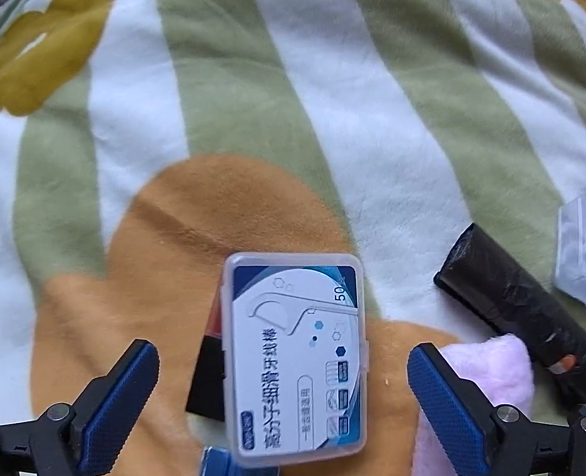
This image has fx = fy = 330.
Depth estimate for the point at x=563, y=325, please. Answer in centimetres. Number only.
11.9
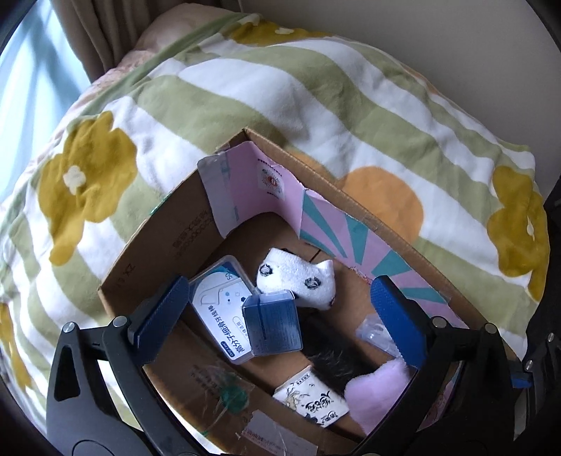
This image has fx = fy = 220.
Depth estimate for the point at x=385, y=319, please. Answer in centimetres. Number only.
8.7
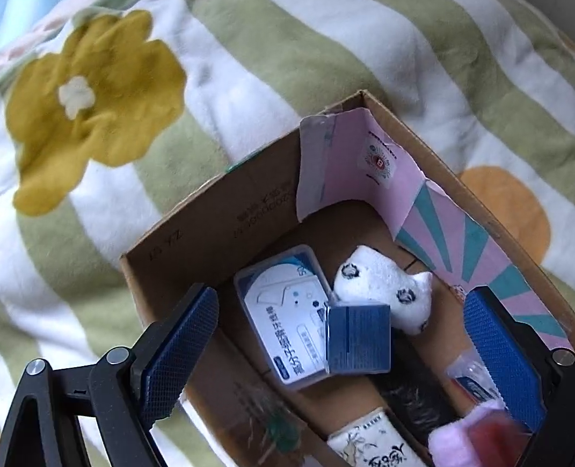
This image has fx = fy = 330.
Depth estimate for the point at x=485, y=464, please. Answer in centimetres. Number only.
12.7
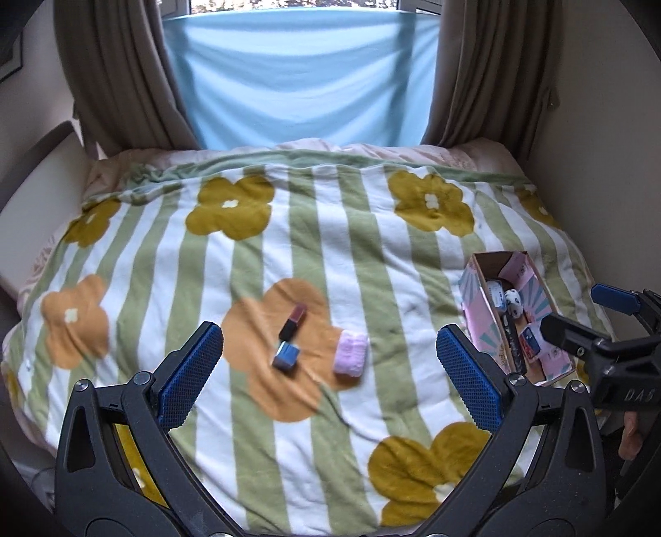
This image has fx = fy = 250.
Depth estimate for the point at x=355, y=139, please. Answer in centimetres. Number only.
110.2
